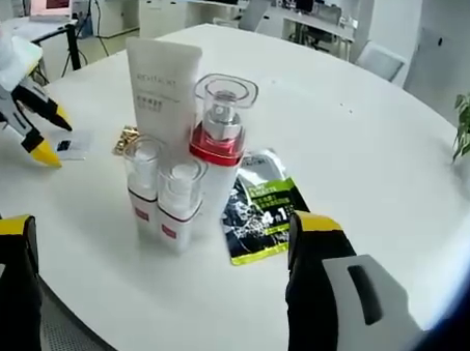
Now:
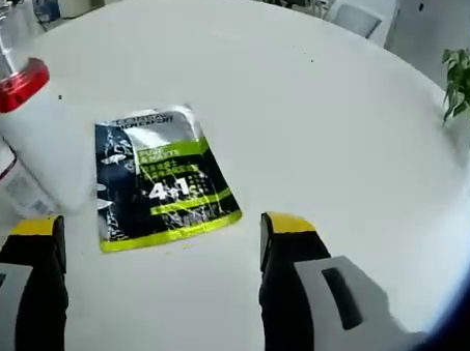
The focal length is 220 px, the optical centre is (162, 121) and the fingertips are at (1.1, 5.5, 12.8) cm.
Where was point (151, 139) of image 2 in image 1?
[254, 177]
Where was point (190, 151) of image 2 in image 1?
[282, 188]
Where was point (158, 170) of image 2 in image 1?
[264, 202]
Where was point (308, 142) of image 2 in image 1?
[353, 181]
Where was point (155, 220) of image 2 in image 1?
[268, 239]
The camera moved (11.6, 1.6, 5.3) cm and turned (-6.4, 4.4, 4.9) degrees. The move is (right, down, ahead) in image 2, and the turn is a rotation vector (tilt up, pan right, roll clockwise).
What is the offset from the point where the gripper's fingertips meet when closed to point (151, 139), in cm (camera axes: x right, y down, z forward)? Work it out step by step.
Match in image 1: (254, 177)
Lens distortion: too large to triangulate
Estimated depth ≈ 23.0 cm
Right of the camera = (x - centre x) × depth / focal length = (151 - 162) × 23.0 / 220 = -1.1 cm
Down from the camera = (y - centre y) × depth / focal length = (139 - 121) × 23.0 / 220 = 1.9 cm
From the fingertips = (right, down, depth) - fingertips = (-1.1, 1.9, 23.0) - (1.1, 5.5, 12.8) = (-2.2, -3.6, 10.2) cm
Would the fingertips close on that exact spot? no
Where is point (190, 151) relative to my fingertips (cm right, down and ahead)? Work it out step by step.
Match in image 1: (282, 188)
Lens distortion: too large to triangulate
Estimated depth ≈ 21.4 cm
Right of the camera = (x - centre x) × depth / focal length = (190 - 162) × 21.4 / 220 = 2.7 cm
Down from the camera = (y - centre y) × depth / focal length = (151 - 121) × 21.4 / 220 = 2.9 cm
From the fingertips = (right, down, depth) - fingertips = (2.7, 2.9, 21.4) - (1.1, 5.5, 12.8) = (1.6, -2.6, 8.6) cm
Would the fingertips close on that exact spot? no
